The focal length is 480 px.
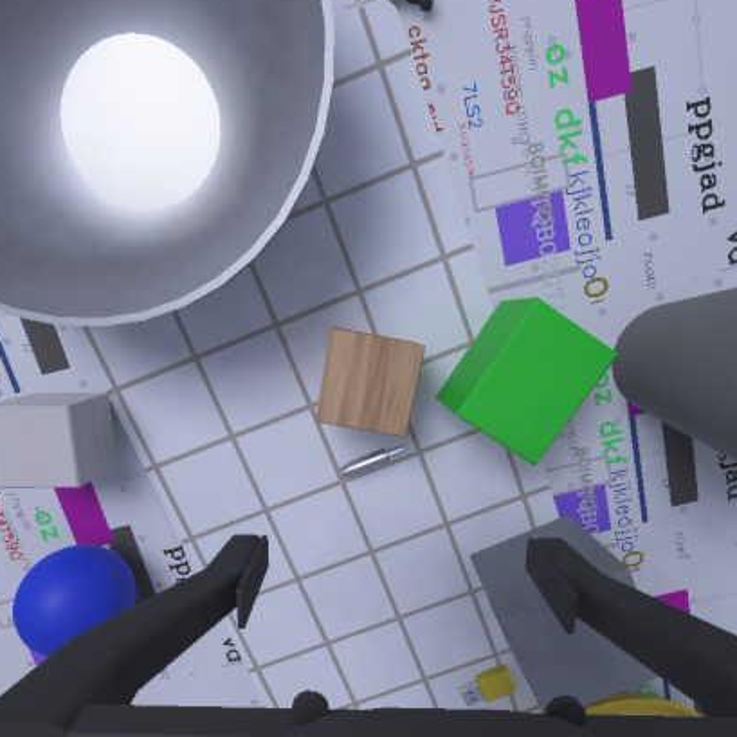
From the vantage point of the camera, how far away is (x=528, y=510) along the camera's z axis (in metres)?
0.273

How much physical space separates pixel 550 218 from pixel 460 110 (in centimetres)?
6.9

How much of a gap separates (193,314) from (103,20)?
133mm

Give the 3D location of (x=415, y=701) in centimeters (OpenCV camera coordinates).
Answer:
(2.9, 21.2, 28.2)

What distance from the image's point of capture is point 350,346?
215mm

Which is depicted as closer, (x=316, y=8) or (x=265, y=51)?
(x=316, y=8)

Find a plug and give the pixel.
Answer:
(372, 462)

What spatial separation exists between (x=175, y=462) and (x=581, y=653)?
0.228m

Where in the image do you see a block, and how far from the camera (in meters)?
(525, 375), 0.212 meters

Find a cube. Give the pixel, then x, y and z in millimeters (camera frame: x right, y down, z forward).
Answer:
(370, 382), at (0, 8, 217)

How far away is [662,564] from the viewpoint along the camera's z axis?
28.3cm

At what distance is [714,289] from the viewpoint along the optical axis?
26.7 centimetres

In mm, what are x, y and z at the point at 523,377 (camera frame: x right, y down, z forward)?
(67, 5, 212)

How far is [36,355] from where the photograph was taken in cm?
25.1

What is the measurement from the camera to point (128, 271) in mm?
226

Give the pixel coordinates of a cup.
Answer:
(721,363)

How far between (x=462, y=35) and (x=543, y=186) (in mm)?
80

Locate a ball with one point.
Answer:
(71,595)

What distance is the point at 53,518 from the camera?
0.852ft

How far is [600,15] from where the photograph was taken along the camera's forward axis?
9.88 inches

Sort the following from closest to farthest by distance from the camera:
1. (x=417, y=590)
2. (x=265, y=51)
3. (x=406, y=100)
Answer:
(x=265, y=51)
(x=406, y=100)
(x=417, y=590)
